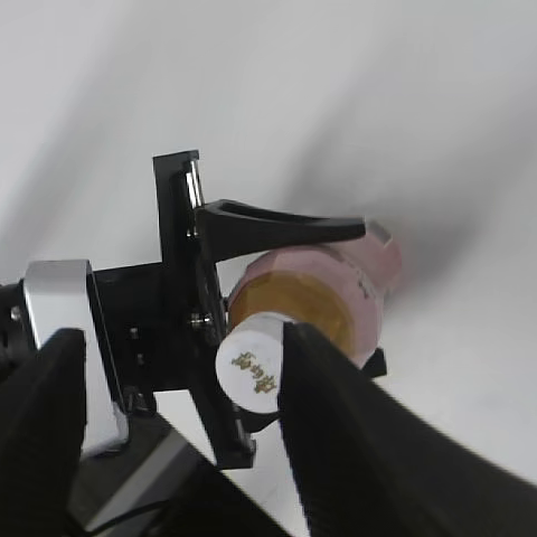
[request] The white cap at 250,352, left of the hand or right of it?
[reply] Right
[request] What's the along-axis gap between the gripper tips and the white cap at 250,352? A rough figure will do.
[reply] 2 inches
